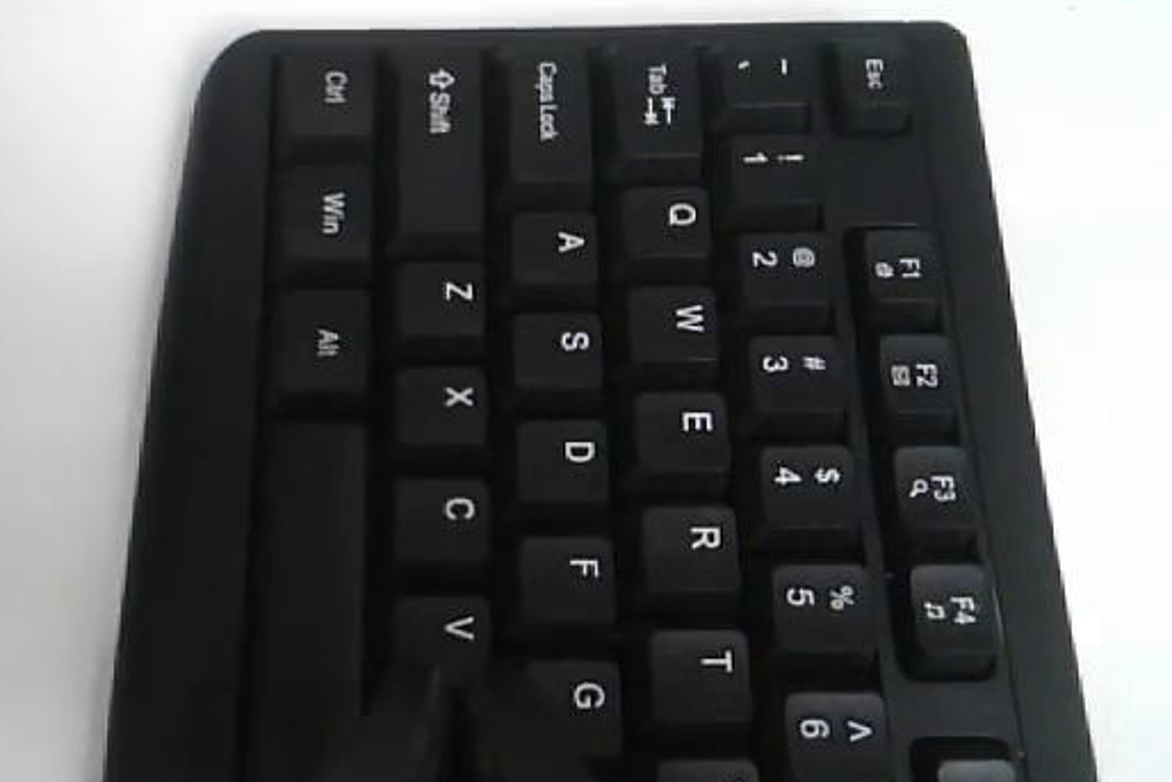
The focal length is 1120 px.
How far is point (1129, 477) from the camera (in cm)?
19.9
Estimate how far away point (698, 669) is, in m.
0.165
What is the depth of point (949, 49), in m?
0.203
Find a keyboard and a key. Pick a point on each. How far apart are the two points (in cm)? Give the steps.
Keyboard: pixel (587, 361), depth ≈ 18.1 cm
Key: pixel (438, 78), depth ≈ 19.8 cm
Difference in the image plane ≈ 5.7 cm
Depth difference = 19.8 − 18.1 = 1.7 cm
Straight-line distance = √(difference in the image plane² + depth difference²) = √(5.7² + 1.7²) = 5.9 cm
